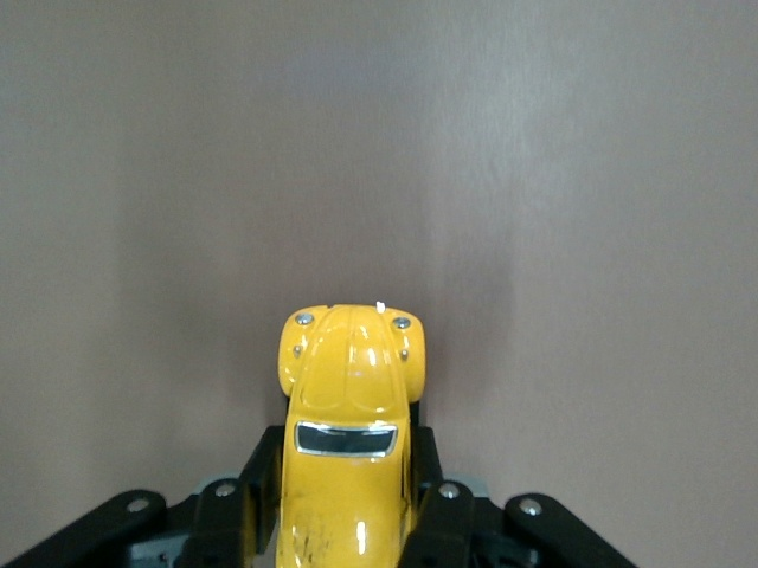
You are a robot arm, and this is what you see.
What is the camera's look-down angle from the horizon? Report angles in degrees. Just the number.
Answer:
86
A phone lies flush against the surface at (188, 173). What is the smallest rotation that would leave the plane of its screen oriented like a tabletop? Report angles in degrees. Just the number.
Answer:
0
